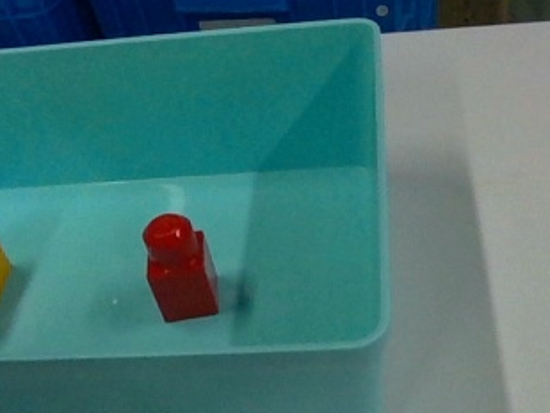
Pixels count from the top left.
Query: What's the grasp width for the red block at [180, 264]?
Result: 3.1 cm
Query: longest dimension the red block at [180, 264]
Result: 5.6 cm
